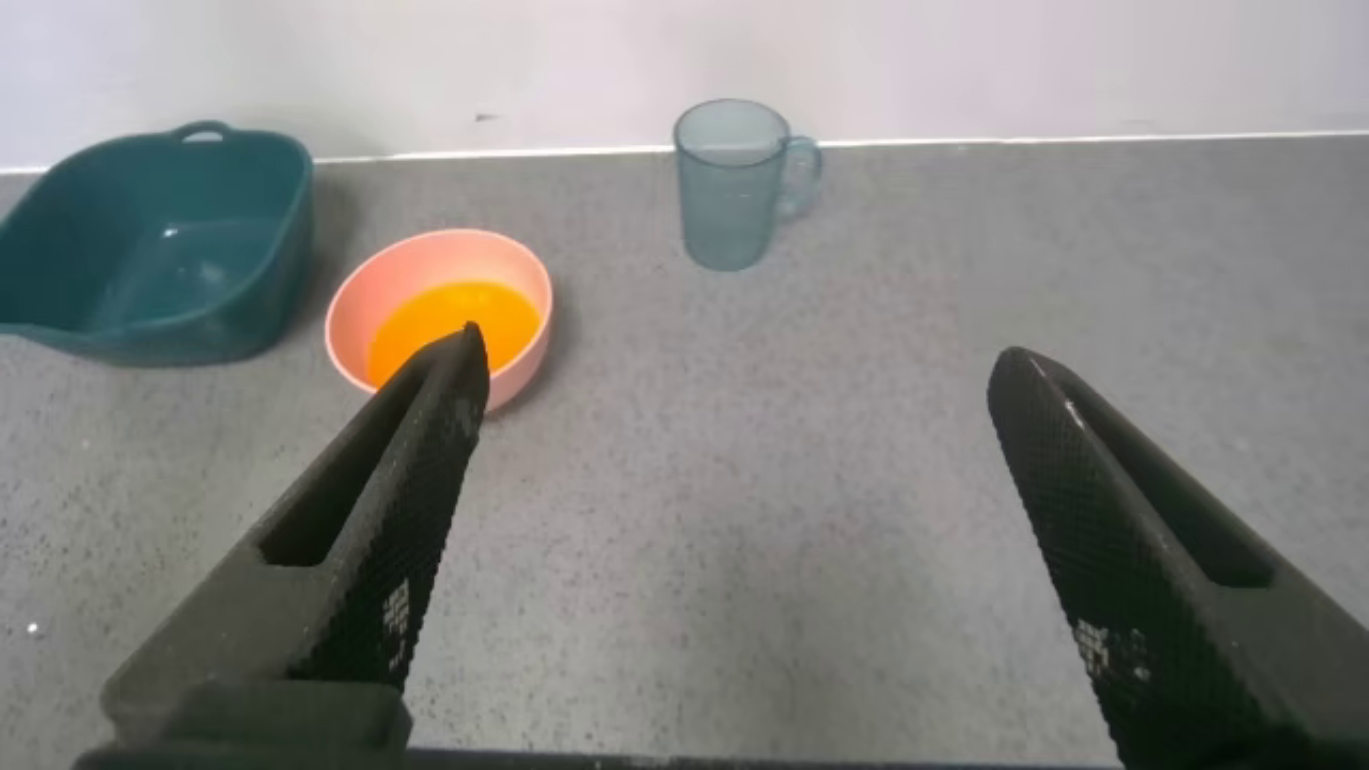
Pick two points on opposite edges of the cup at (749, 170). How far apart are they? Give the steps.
Actual size ~ 12.1 cm
Opposite edges: (743, 101), (758, 261)
Apparent size = sqrt((758 - 743)**2 + (261 - 101)**2) = 161 px
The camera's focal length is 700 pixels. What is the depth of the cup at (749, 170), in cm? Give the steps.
Distance = focal length * actual size / apparent size = 700 * 12.1 / 161 = 52.6 cm
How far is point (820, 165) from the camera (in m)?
0.643
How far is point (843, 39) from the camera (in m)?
0.592
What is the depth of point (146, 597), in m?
0.421
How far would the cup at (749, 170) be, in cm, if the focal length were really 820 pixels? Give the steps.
Distance = focal length * actual size / apparent size = 820 * 12.1 / 161 = 61.6 cm
